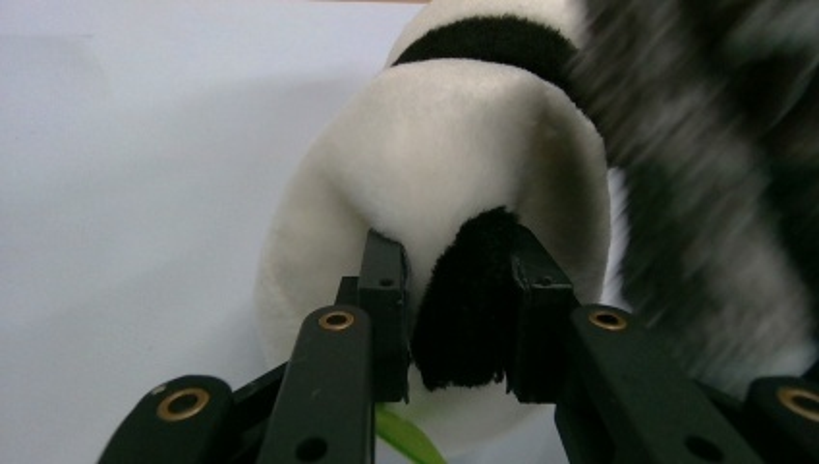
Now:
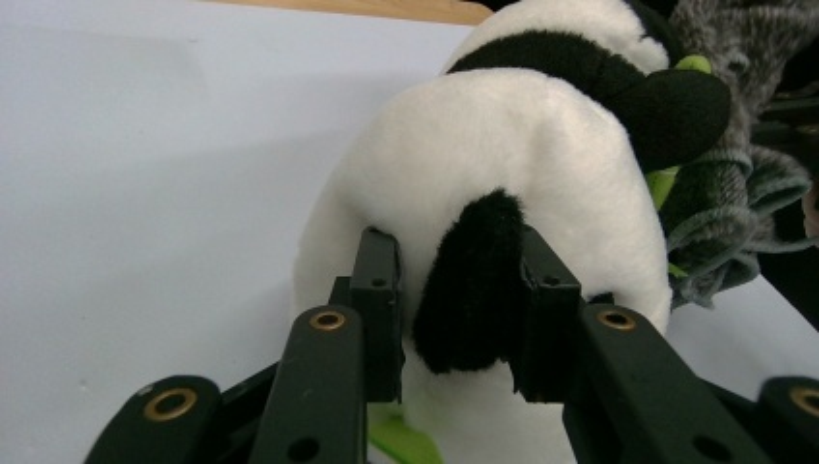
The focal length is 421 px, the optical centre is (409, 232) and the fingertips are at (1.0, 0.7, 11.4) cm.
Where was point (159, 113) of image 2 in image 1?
[55, 112]
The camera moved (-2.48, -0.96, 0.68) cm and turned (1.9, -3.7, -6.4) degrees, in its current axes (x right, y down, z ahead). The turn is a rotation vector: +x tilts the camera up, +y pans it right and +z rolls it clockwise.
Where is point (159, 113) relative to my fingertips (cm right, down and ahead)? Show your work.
In image 1: (55, 112)
Lens distortion: small
Without the rotation = (55, 112) rotated by (-1.9, 3.7, 6.4) degrees = (116, 97)
Disparity in x = 116 - 159 = -43 px
Pixels from centre = 116 - 409 = -293 px
Depth = (focal length * move right - pixels from centre * move ahead) / disparity = (421 * (-2.48) - (-293) * 0.68) / (-43) = (-1044.08 - (-199.24)) / (-43) = -844.84 / (-43) = 19.6 cm
Right of the camera ≈ -11.8 cm
Down from the camera ≈ -5.6 cm
From the fingertips = (right, down, depth) - fingertips = (-11.8, -5.6, 19.6) - (1.0, 0.7, 11.4) = (-12.8, -6.3, 8.2) cm
Between the fingers? no
